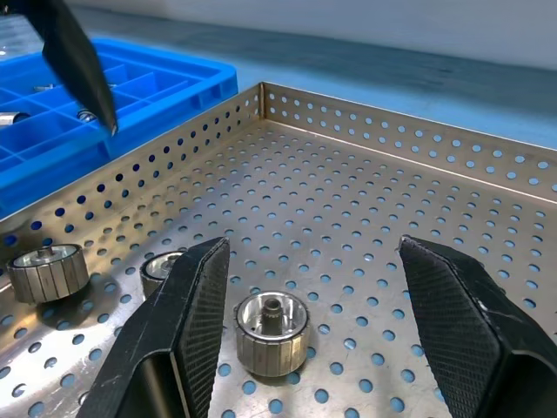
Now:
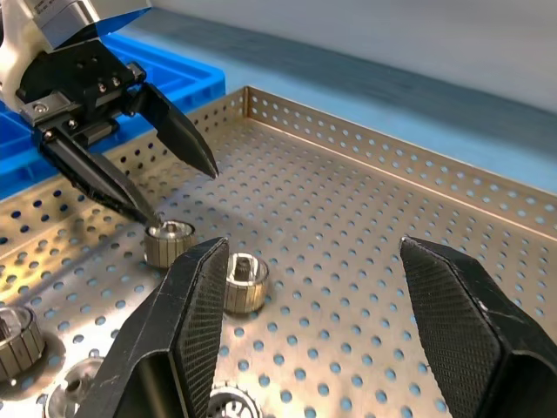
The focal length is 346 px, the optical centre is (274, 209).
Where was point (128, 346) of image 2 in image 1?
on the gripper
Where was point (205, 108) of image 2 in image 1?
[215, 110]
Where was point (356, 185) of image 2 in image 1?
[403, 188]
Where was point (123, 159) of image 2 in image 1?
[119, 175]
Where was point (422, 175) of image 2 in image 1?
[487, 170]
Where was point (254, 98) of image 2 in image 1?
[271, 96]
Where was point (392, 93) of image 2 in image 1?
[431, 80]
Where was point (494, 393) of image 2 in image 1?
on the gripper
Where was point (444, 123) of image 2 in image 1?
[501, 107]
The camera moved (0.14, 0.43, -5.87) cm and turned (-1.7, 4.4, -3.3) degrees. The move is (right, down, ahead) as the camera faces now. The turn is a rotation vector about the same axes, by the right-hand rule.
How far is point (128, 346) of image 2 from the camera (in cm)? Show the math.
Match in image 1: it moves with the camera, so can't triangulate
Estimated depth ~ 6.1 cm
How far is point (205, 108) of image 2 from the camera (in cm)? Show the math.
Match in image 1: (215, 110)
Lens distortion: small
Without the rotation = (215, 110) rotated by (1.7, -4.4, 3.3) degrees = (193, 93)
Parallax in y = 93 - 108 = -15 px
Pixels from centre = 93 - 209 = -116 px
Depth = (focal length * move down - pixels from centre * move ahead) / parallax = (346 * 0.43 - (-116) * (-5.87)) / (-15) = (148.78 - 680.92) / (-15) = -532.14 / (-15) = 35.5 cm
